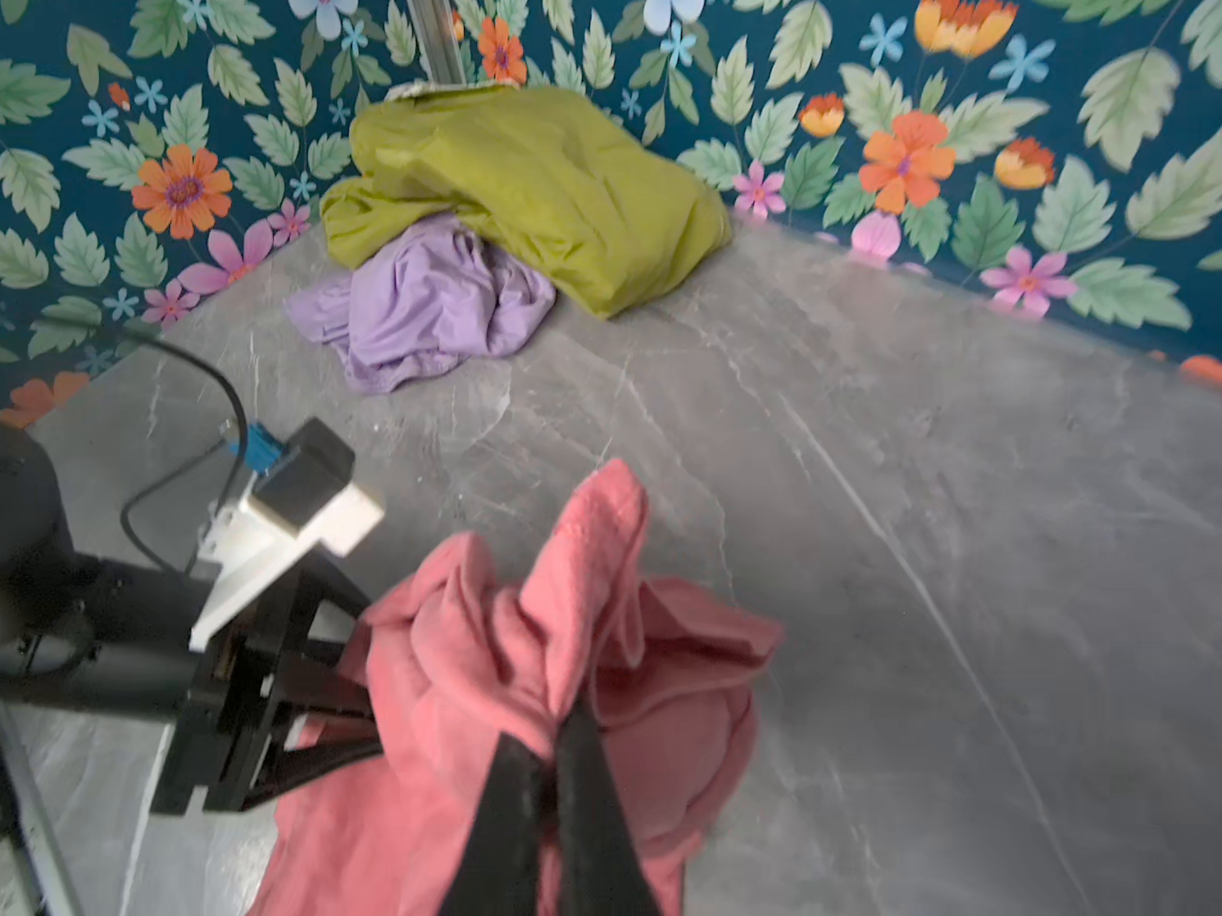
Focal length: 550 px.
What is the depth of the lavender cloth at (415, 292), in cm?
51.8
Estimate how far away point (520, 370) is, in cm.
49.8
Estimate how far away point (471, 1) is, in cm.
69.2
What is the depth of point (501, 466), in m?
0.443
